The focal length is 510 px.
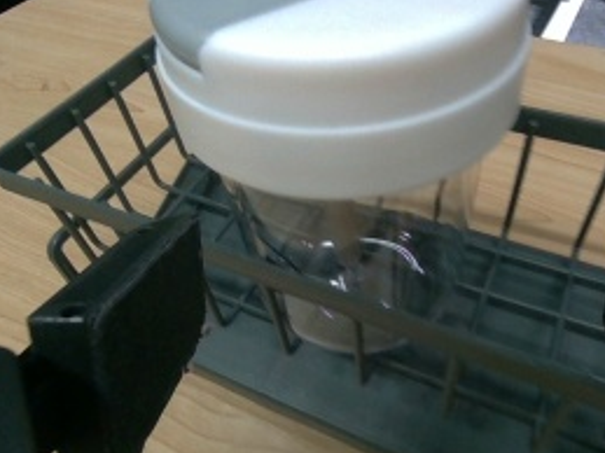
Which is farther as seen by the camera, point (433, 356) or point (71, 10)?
point (71, 10)

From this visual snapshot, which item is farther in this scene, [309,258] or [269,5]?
[309,258]

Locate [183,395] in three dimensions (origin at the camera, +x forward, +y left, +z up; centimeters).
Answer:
(21.9, 4.9, -7.1)

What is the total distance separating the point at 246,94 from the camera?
0.296 feet

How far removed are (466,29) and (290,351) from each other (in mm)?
148

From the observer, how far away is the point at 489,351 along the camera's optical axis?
10.7cm

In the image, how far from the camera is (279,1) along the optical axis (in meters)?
0.095

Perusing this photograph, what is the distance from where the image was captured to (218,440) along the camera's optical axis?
0.205 meters

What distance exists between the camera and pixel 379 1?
0.298 ft

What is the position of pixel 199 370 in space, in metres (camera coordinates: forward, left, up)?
(0.219, 0.042, -0.060)

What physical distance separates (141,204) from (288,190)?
0.724 feet

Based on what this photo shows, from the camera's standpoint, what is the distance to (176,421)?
212 mm

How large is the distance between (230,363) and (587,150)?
0.769 feet

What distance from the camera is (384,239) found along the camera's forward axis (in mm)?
113

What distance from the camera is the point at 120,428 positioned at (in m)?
0.070

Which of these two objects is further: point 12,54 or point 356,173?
point 12,54

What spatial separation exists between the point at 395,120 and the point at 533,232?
19.4 cm

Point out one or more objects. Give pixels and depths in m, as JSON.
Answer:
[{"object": "jar", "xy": [339, 45], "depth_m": 0.083}]
